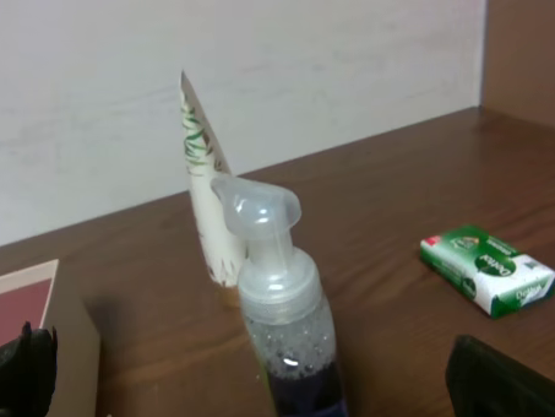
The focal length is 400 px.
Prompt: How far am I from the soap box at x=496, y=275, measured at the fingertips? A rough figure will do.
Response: Something like 11 inches.

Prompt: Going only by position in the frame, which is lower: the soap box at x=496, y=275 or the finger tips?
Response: The finger tips are lower in the frame.

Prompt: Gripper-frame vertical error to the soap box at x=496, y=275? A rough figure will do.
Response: You'd move 4 inches down.

